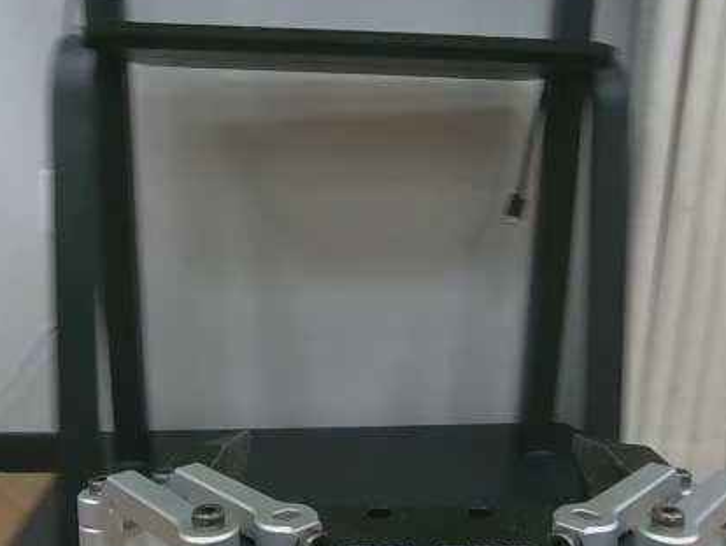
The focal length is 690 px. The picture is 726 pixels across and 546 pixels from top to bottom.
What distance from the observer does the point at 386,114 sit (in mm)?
894

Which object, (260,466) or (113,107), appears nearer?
(113,107)

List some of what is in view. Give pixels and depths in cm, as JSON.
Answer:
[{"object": "black stand", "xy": [337, 48], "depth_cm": 59.6}]

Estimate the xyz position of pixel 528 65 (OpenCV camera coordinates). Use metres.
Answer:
(0.159, -0.198, 0.658)

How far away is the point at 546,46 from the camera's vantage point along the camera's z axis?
0.60m

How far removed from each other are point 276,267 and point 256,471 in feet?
0.88

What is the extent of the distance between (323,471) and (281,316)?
223 millimetres

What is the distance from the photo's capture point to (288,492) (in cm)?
79.3

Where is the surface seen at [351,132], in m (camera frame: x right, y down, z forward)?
(-0.015, -0.182, 0.898)

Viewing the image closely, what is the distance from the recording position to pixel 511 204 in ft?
2.61

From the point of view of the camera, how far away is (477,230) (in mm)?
940

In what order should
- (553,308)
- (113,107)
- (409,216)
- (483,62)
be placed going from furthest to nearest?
(409,216) > (553,308) > (113,107) > (483,62)

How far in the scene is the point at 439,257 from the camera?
3.100 feet

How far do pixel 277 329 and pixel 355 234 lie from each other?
17.1cm

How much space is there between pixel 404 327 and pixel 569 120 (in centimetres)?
35.7

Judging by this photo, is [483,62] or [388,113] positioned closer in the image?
[483,62]

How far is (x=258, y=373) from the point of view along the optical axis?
971 millimetres

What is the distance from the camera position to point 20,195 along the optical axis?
2.941 feet
